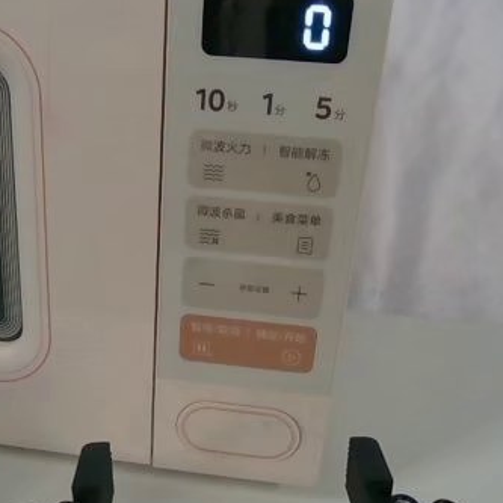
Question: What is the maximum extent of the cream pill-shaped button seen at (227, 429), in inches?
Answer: 2.2 in

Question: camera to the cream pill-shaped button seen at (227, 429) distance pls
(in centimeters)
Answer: 27.6 cm

